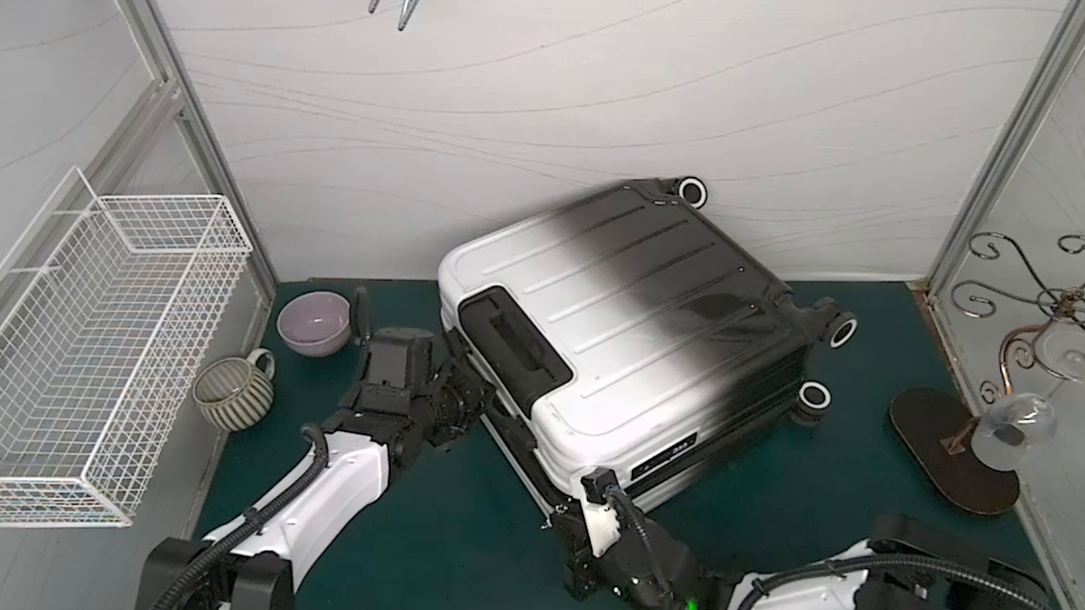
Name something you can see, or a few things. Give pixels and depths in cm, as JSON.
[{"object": "purple ceramic bowl", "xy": [312, 323], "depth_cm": 113.3}, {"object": "metal scroll glass stand", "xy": [931, 439], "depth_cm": 102.1}]
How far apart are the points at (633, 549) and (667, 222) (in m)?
0.510
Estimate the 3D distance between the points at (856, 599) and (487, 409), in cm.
48.4
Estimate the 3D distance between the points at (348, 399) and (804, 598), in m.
0.464
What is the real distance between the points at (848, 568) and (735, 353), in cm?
34.9
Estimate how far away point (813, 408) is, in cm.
103.1
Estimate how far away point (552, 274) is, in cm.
92.8
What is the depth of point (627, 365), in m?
0.829
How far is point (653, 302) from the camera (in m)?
0.903
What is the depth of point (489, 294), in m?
0.904
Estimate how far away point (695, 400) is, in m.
0.813
